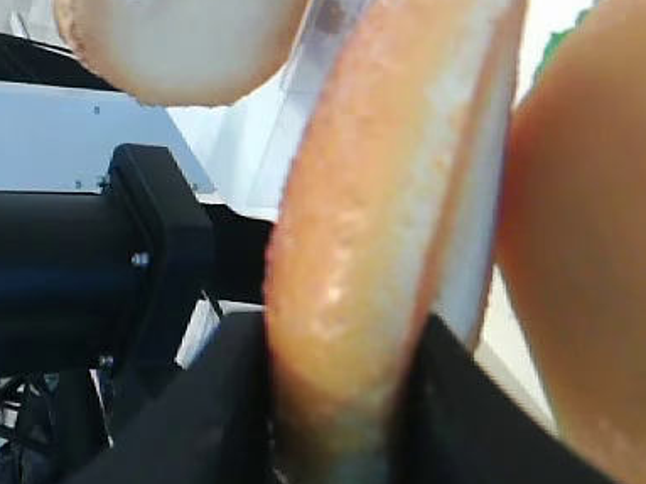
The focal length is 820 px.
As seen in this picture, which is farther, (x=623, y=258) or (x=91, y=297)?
(x=91, y=297)

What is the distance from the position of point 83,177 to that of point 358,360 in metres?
0.989

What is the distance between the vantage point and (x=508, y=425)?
8.7 cm

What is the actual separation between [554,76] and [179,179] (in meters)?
0.357

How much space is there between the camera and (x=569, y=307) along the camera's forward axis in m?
0.143

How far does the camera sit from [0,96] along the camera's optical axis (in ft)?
3.072

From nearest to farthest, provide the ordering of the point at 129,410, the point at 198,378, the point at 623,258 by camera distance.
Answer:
the point at 198,378
the point at 623,258
the point at 129,410

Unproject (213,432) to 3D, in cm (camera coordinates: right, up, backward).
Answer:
(-1.1, -1.9, -8.6)

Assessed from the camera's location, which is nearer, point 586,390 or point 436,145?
point 436,145

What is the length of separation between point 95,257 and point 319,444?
355 mm

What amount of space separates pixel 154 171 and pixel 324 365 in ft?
1.278

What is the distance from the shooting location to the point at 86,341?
463mm

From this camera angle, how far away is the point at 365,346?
0.328 feet

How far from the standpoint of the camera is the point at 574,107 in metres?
0.138

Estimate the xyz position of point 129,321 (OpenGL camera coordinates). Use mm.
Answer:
(-108, -44, -465)

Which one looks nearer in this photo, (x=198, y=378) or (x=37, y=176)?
(x=198, y=378)

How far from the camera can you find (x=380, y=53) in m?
0.107

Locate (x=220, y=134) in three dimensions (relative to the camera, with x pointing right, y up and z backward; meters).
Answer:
(-0.051, 0.054, -0.409)

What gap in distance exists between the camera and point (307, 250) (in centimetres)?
10.3

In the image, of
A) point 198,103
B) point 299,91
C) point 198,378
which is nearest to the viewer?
point 198,378

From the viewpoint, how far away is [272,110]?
366 millimetres

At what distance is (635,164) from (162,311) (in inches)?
14.21

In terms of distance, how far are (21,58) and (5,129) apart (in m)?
0.188
